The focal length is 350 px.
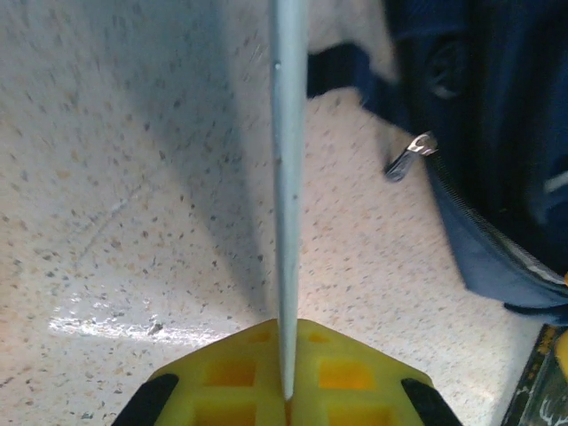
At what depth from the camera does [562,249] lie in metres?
0.237

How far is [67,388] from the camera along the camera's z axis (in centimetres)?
17.3

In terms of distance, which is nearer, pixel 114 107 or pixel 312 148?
pixel 114 107

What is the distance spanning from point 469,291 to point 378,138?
17.2 cm

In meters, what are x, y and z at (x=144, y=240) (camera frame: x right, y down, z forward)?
(-0.071, 0.015, 0.176)

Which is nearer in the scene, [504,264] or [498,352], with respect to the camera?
[504,264]

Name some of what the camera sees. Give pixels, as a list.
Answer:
- notebook (287,177)

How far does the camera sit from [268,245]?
207 mm

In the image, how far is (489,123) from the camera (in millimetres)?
208

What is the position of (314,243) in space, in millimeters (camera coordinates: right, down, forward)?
(20, 20, 222)

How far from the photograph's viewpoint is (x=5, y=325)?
0.156 m

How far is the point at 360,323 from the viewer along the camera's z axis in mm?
253

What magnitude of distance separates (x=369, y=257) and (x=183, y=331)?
0.435ft

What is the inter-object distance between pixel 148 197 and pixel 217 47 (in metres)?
0.083

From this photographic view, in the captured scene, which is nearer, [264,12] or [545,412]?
[264,12]

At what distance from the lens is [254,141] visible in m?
0.192

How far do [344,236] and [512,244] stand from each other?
111mm

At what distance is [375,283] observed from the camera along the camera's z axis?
25.2cm
